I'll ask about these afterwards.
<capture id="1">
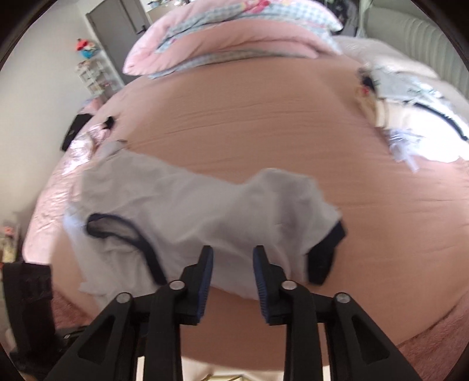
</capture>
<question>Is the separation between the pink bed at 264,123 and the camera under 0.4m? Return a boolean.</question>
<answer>true</answer>
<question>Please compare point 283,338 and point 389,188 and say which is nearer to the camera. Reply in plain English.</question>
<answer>In this photo, of point 283,338 and point 389,188, the one closer to the camera is point 283,338.</answer>
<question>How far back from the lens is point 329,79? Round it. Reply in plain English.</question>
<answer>In camera coordinates, point 329,79 has a depth of 0.34m.</answer>
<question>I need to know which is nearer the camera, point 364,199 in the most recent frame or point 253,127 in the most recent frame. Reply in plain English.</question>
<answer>Of the two, point 364,199 in the most recent frame and point 253,127 in the most recent frame, the one nearest the camera is point 364,199 in the most recent frame.</answer>
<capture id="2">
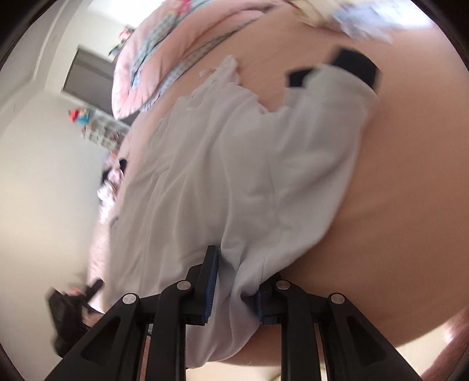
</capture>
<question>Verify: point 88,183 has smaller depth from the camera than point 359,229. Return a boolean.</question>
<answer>false</answer>
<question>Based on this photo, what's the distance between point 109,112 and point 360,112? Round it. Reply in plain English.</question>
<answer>Measured point to point, point 109,112 and point 360,112 are 3.23m apart.</answer>
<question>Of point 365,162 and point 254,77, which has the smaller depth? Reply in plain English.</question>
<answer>For point 365,162 versus point 254,77, closer to the camera is point 365,162.</answer>
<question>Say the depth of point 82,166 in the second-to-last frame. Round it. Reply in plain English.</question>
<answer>The depth of point 82,166 in the second-to-last frame is 0.45m.</answer>
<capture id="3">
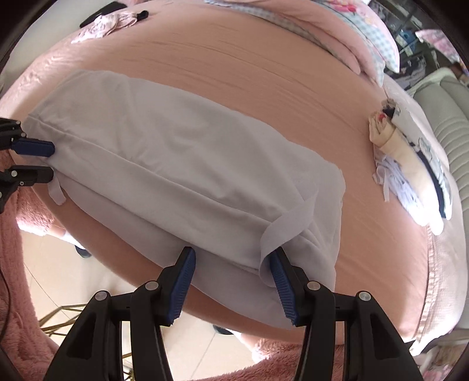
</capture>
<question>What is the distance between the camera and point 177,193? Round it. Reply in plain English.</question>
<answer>From the viewpoint of this photo, point 177,193 is 0.12m away.</answer>
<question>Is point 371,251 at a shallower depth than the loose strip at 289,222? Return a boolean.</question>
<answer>false</answer>
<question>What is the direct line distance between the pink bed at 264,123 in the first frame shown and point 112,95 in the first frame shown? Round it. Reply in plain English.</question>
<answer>The Euclidean distance from the pink bed at 264,123 in the first frame shown to point 112,95 in the first frame shown measures 2.71m.</answer>
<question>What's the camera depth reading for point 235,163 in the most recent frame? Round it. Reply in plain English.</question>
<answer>Point 235,163 in the most recent frame has a depth from the camera of 0.14m.</answer>
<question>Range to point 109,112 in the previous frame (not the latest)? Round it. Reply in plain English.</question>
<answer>The depth at point 109,112 in the previous frame (not the latest) is 2.11m.</answer>
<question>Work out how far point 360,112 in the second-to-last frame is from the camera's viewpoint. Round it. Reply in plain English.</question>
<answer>Point 360,112 in the second-to-last frame is at a depth of 0.08m.</answer>
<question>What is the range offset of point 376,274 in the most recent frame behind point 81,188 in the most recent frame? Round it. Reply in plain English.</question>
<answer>Measured from the camera, point 376,274 in the most recent frame sits behind point 81,188 in the most recent frame by 0.05m.</answer>
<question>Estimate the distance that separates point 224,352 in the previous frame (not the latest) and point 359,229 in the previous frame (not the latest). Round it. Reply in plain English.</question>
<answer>The direct distance between point 224,352 in the previous frame (not the latest) and point 359,229 in the previous frame (not the latest) works out to 0.11m.</answer>
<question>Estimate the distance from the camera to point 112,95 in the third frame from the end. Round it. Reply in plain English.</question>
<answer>From the lens, point 112,95 in the third frame from the end is about 1.77m away.</answer>
